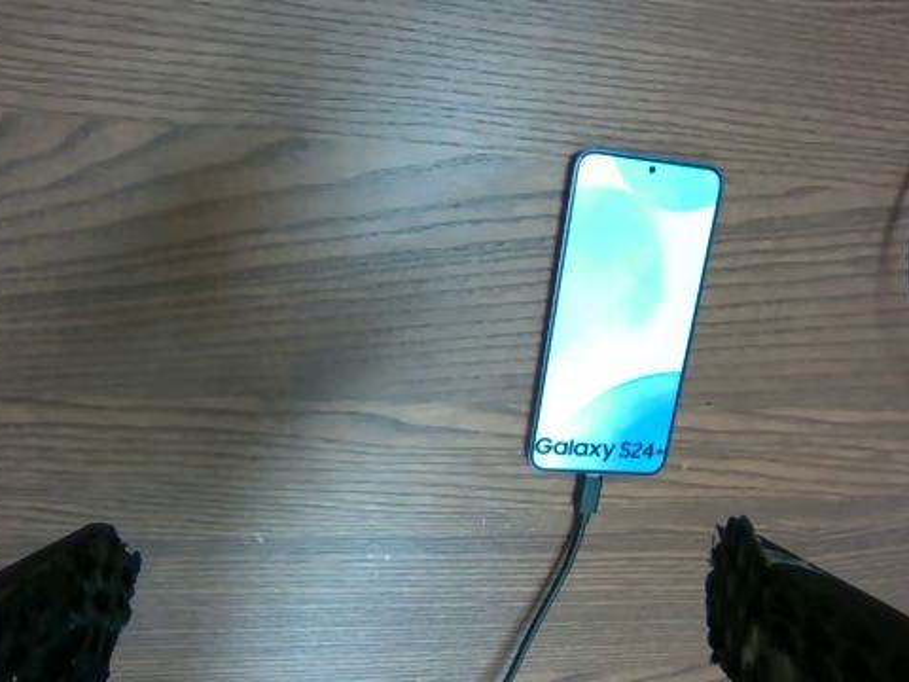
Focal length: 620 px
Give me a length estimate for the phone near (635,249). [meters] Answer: around 0.16 meters
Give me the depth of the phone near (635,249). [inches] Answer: Its depth is about 12 inches.
